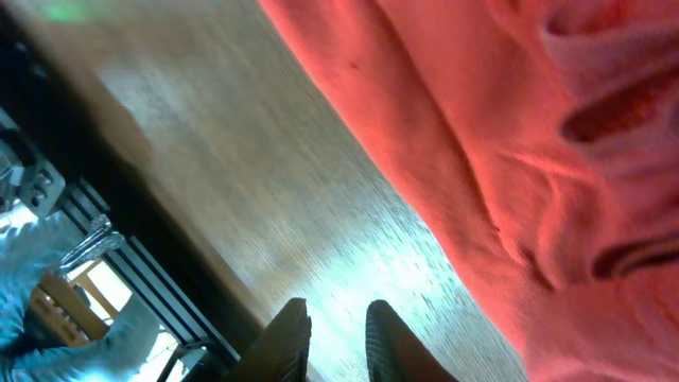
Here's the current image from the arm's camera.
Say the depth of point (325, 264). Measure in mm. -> Approximately 173 millimetres
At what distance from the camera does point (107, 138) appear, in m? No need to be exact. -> Approximately 0.20 metres
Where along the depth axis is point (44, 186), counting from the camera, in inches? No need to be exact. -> Approximately 8 inches
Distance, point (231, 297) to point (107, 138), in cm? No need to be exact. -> Approximately 12 centimetres
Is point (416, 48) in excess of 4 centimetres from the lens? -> Yes
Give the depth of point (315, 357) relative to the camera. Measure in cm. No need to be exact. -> Approximately 22 centimetres
